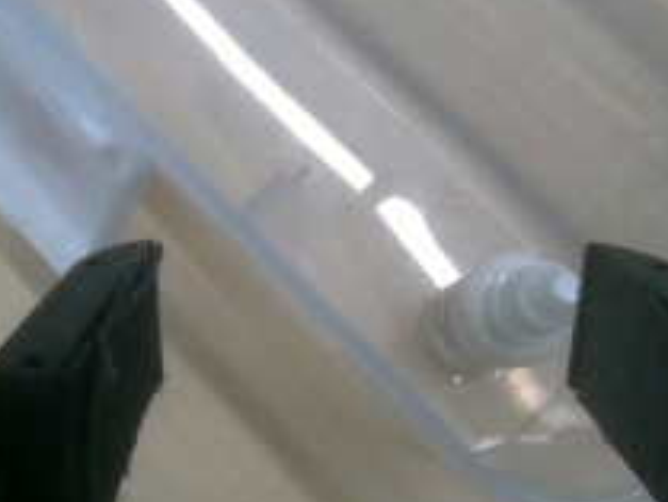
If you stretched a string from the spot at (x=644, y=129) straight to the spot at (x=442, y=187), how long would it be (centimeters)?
8 cm
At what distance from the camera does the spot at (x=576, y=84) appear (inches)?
10 in
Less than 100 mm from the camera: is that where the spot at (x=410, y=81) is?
No
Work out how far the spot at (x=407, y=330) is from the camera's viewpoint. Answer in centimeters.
24 cm
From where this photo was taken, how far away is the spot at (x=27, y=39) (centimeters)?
14 cm
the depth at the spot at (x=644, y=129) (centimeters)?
26 cm
